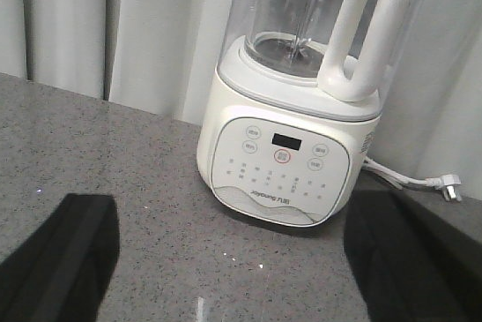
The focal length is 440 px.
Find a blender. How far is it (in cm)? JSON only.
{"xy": [296, 147], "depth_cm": 46.5}
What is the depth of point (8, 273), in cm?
8.0
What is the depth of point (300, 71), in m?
0.500
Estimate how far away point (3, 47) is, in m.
0.709
